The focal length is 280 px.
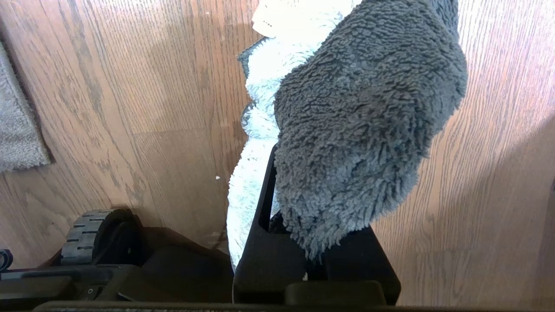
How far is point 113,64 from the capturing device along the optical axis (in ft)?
1.409

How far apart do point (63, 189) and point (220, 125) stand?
1.087ft

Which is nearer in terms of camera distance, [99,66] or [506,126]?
[99,66]

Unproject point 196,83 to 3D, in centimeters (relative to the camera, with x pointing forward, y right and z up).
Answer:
(44.2, -12.7, 11.2)

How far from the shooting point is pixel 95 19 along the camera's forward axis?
404 mm

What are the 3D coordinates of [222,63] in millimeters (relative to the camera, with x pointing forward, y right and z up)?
(430, -83, 141)

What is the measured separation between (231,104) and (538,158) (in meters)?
0.574

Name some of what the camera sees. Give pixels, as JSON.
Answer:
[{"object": "cloth", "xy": [360, 112]}]

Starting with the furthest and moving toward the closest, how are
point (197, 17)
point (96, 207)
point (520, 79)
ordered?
point (96, 207)
point (520, 79)
point (197, 17)

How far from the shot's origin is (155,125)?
1.541 feet

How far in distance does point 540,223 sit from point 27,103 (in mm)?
986

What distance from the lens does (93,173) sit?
0.504 meters

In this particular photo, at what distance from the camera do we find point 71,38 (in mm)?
414

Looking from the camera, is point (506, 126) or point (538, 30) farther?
point (506, 126)

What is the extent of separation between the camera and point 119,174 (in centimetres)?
50.6

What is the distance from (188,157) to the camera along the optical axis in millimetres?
494

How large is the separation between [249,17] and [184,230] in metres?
0.413

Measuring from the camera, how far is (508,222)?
564 mm
